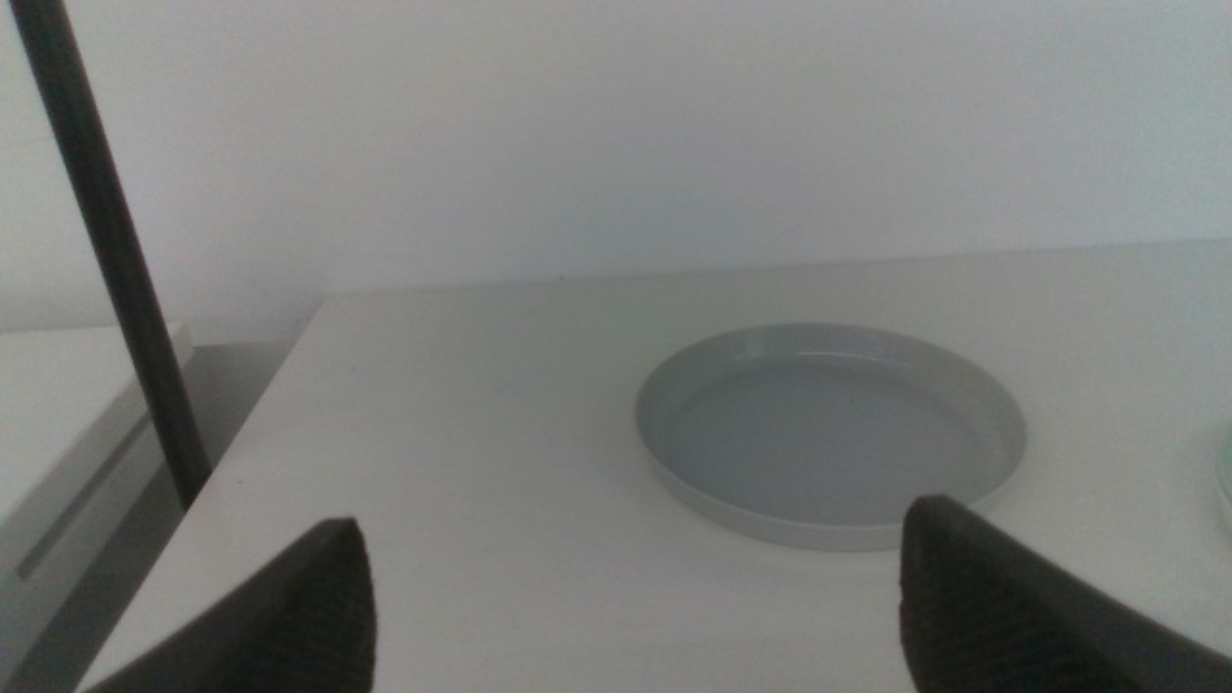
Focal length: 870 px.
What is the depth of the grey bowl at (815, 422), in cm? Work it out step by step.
Actual span ≈ 18.2 cm
Opposite edges: (641, 436), (1025, 436)
Span in pixels = 1025 − 641 = 384 px
Depth = focal length × actual span / span in pixels = 870 × 18.2 / 384 = 41.2 cm
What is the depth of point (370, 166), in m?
0.607
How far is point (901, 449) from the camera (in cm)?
42.6
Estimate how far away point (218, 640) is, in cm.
8.4
